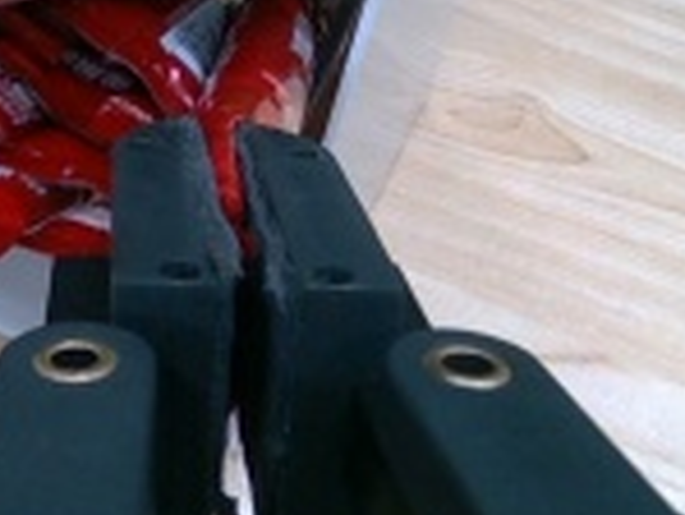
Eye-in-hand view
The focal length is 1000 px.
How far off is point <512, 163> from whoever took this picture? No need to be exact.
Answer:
Approx. 11in.
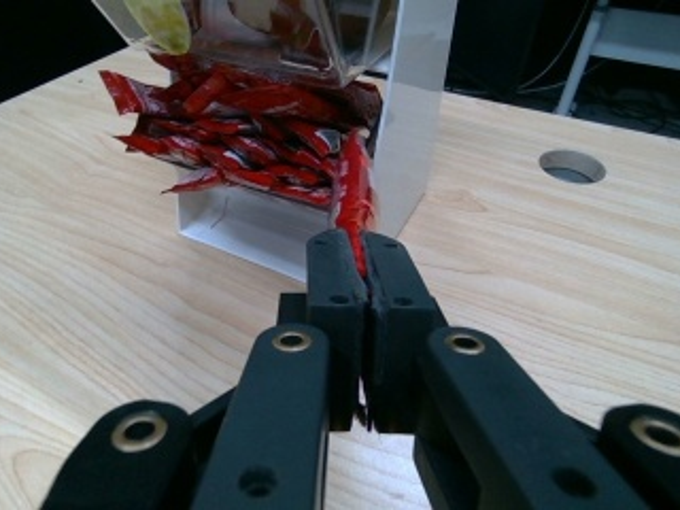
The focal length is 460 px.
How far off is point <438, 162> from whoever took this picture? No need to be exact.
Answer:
Approx. 15in.
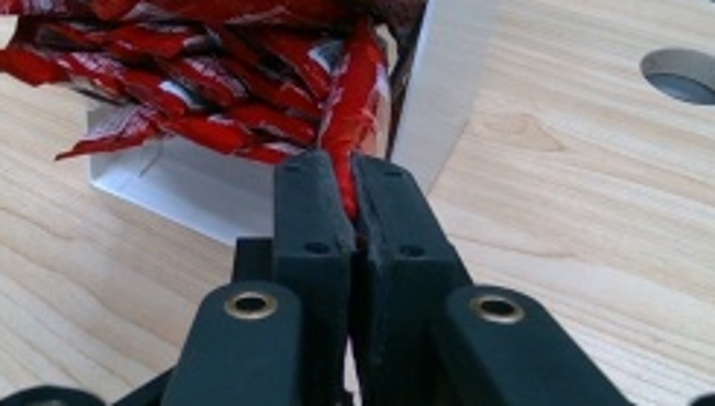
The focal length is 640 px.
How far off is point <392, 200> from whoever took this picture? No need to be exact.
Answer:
Approx. 4in.
